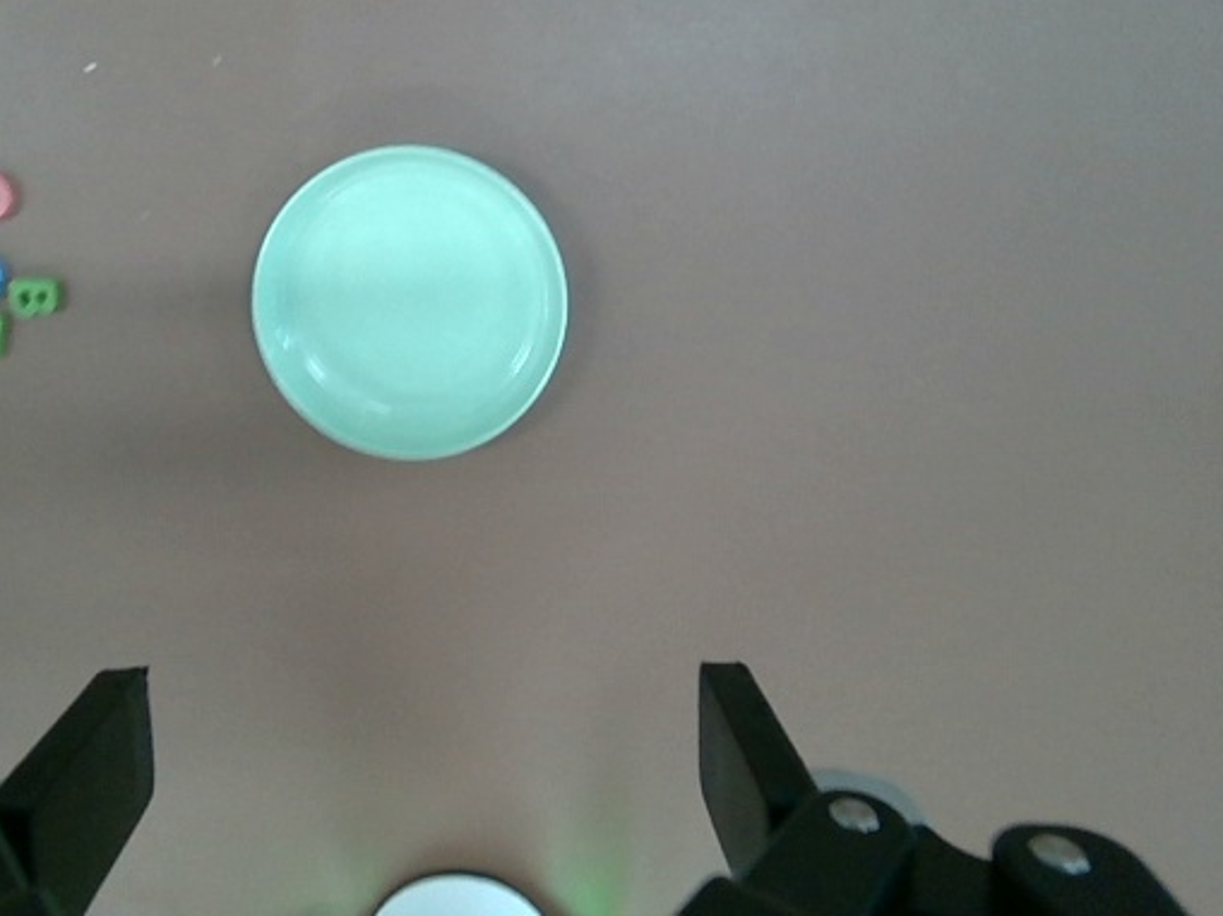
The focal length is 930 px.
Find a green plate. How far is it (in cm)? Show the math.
Pixel: (409, 289)
Endpoints: (253, 302), (565, 302)
Span in the image = 565 - 253 = 312 px
Real span ≈ 19.8 cm
Distance = focal length * real span / span in the image = 930 * 19.8 / 312 = 59.0 cm
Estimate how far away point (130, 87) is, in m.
0.59
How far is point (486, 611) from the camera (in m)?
0.65
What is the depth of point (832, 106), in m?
0.57
